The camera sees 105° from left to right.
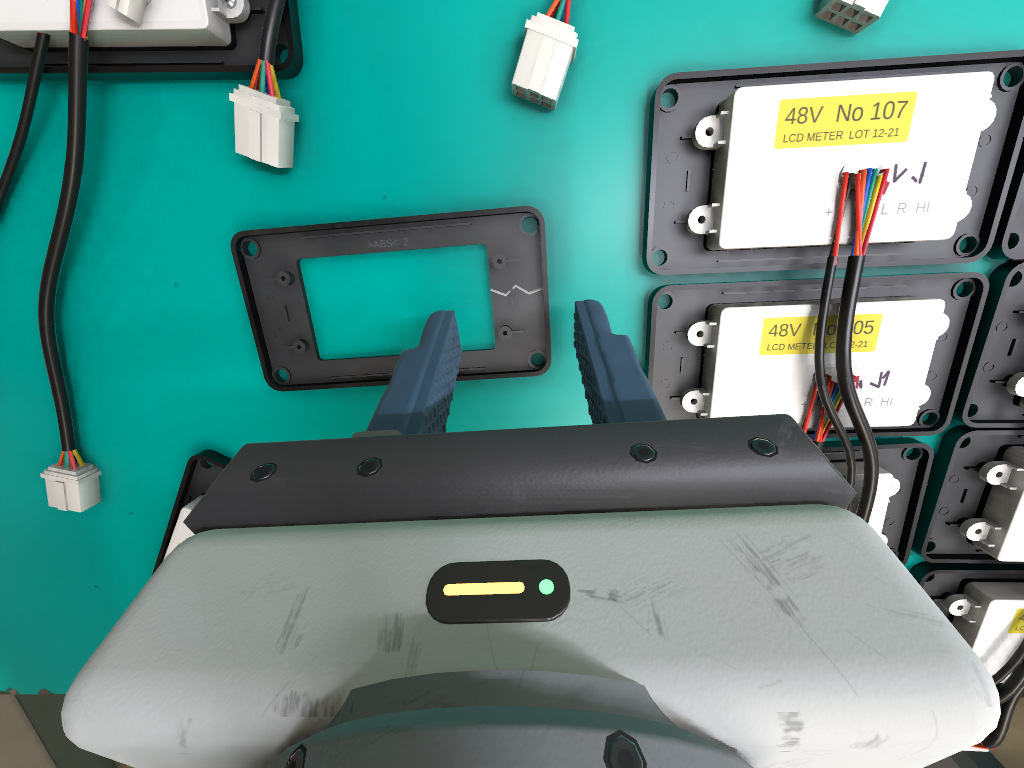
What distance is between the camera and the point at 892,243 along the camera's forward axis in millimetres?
174

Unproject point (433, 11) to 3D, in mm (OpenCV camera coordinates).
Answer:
(-32, -152, 161)

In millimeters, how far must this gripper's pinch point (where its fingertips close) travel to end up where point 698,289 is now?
90

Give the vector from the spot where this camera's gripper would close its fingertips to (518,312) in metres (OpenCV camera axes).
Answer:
(0.002, -0.011, 0.028)

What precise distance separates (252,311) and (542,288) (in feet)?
0.464

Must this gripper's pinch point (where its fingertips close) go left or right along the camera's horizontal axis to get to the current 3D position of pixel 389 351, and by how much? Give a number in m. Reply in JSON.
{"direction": "left", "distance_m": 0.064}

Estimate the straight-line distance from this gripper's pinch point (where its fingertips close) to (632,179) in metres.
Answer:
0.086

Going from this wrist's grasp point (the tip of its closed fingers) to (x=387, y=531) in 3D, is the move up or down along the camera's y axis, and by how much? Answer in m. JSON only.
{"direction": "down", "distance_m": 0.046}

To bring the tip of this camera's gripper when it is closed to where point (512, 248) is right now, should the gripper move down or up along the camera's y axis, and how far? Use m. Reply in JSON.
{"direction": "up", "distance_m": 0.039}

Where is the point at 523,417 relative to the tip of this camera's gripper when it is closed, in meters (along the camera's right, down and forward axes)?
(0.004, 0.041, 0.047)

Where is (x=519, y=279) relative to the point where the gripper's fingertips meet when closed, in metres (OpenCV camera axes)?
(0.002, -0.026, 0.024)

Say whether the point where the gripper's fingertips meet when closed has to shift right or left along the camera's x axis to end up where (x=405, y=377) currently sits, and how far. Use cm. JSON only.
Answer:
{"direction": "left", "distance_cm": 3.4}

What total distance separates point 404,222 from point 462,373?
0.075 metres

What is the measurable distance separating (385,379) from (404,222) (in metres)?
0.076

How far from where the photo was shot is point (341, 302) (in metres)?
0.196

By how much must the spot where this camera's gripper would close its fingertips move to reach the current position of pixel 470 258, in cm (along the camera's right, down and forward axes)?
(-2.1, -3.6, 2.5)

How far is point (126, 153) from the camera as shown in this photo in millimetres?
181

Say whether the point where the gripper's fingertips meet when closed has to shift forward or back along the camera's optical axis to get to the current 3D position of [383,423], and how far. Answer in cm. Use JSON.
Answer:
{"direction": "back", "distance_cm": 5.9}

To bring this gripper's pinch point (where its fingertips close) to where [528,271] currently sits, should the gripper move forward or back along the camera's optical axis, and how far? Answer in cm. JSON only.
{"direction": "forward", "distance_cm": 2.2}

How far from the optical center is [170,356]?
208 millimetres
